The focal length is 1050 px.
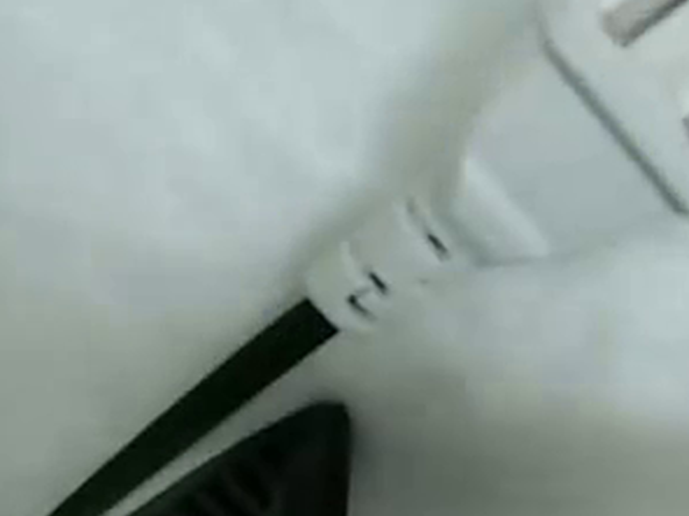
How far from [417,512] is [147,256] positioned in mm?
44

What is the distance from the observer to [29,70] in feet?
0.329

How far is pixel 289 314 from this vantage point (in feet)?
0.357

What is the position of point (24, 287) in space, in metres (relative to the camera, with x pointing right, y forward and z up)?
(-0.033, 0.111, -0.003)

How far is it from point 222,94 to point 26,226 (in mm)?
25

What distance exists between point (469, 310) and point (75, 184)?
0.137 ft

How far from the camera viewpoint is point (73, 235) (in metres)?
0.108

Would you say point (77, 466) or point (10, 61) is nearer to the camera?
point (10, 61)

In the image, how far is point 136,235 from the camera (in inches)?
4.24

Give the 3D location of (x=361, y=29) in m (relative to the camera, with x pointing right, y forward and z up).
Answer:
(0.002, 0.097, 0.021)

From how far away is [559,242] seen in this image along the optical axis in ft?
0.310

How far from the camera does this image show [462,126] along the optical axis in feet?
0.328

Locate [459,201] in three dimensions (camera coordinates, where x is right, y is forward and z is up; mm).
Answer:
(10, 93, 5)

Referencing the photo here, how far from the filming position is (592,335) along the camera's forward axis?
0.361ft

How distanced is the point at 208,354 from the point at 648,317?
0.047 m

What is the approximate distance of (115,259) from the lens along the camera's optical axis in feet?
0.358

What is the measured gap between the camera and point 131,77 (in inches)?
3.94

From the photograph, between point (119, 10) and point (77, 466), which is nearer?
point (119, 10)

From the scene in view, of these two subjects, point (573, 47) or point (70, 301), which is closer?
point (573, 47)
